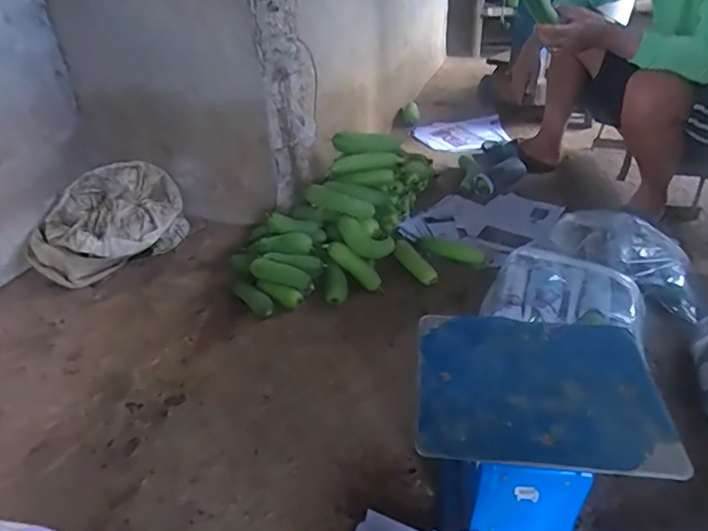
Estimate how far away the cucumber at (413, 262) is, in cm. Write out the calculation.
Endpoints: (395, 241), (436, 281)
Physical size ≈ 14.4 cm
Apparent size = √((436 - 395)² + (281 - 241)²) = 57 px
Focal length ≈ 520 px
Distance from the camera = focal length · physical size / apparent size = 520 · 14.4 / 57 = 131.4 cm
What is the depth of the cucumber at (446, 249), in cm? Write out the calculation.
Endpoints: (417, 240), (485, 259)
Physical size ≈ 18.6 cm
Apparent size = √((485 - 417)² + (259 - 240)²) = 71 px
Distance from the camera = focal length · physical size / apparent size = 520 · 18.6 / 71 = 136.2 cm
